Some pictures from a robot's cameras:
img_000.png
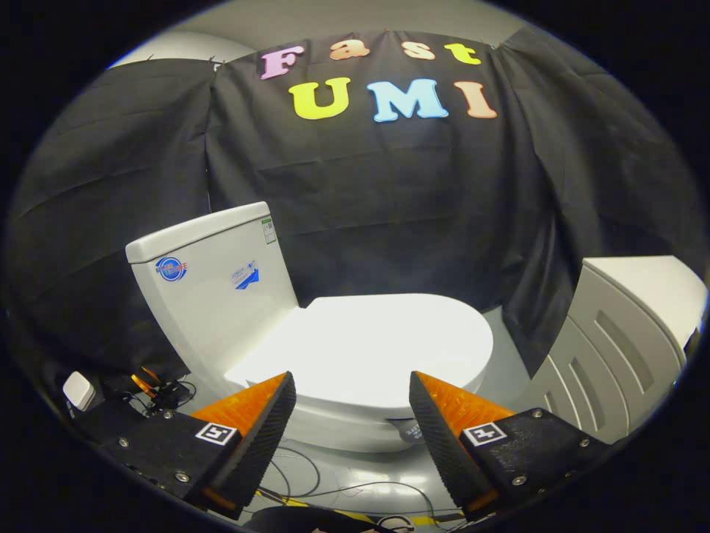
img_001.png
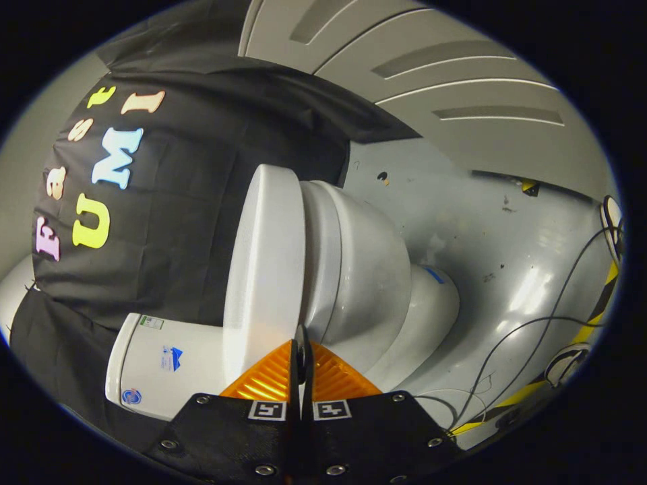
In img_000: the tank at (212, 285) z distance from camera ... 36.4 centimetres
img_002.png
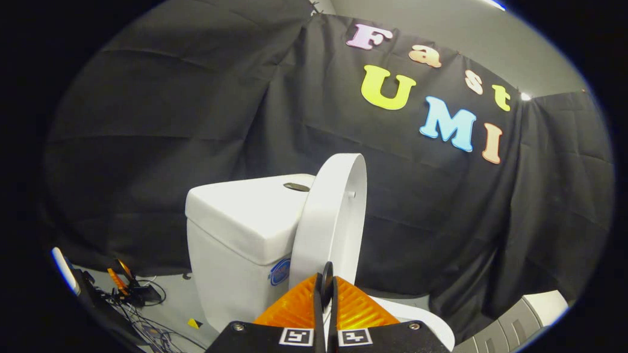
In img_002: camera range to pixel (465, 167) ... 90.4 centimetres
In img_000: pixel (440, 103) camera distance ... 86.8 centimetres
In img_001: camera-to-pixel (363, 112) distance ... 82.9 centimetres
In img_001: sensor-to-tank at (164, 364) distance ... 26.7 centimetres
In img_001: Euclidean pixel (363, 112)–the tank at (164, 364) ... 119.4 centimetres
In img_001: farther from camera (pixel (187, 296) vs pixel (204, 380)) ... Pixel (187, 296)
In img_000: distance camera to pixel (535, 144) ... 75.3 centimetres
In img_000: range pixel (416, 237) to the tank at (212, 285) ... 89.3 centimetres
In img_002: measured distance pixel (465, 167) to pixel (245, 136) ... 123.1 centimetres
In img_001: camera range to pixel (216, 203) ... 89.2 centimetres
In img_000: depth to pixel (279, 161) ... 104.8 centimetres
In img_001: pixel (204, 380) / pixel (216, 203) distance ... 83.0 centimetres
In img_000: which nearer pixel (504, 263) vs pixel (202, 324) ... Pixel (202, 324)
